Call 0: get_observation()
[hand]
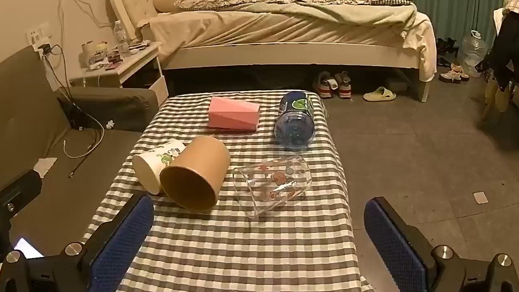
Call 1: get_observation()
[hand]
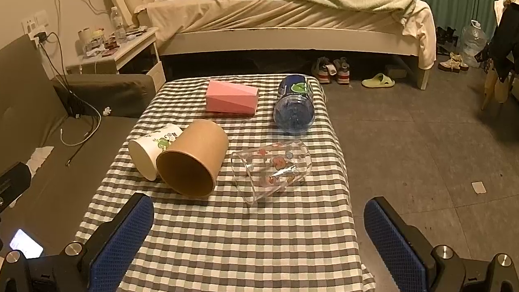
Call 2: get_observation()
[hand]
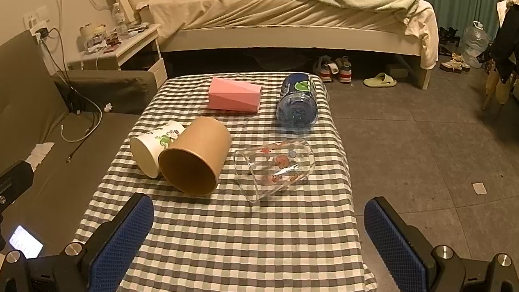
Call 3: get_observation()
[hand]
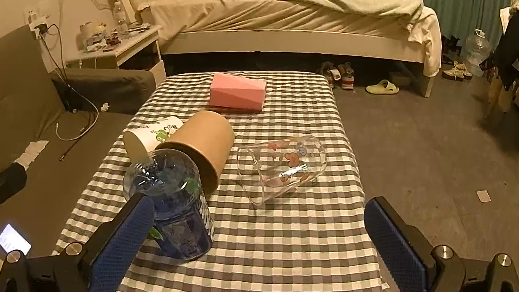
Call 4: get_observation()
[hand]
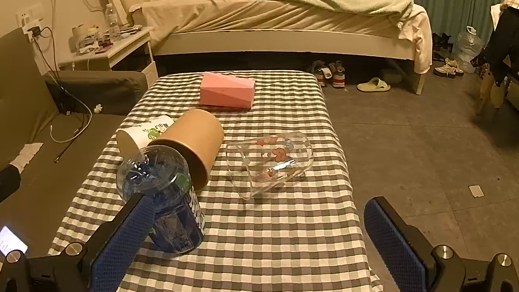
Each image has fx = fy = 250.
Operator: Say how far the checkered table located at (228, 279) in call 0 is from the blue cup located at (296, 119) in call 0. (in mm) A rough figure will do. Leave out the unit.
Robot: 283
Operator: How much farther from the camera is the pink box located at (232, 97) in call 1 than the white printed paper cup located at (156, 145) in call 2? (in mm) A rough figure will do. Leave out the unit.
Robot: 131
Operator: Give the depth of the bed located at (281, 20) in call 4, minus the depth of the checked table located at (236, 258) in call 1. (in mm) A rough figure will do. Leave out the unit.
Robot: 1115
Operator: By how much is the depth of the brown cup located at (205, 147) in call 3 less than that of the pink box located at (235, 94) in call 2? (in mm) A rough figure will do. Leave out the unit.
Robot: 195
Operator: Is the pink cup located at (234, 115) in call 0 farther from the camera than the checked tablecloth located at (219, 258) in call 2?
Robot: yes
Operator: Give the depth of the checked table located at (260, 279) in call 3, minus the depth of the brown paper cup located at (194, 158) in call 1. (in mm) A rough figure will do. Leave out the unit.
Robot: -83
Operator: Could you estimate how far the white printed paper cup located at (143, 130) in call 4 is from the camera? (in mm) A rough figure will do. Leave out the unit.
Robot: 327
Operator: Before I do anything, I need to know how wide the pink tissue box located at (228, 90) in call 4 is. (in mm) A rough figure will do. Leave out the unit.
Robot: 64
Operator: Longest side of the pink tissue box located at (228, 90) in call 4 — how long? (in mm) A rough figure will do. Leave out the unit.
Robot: 99
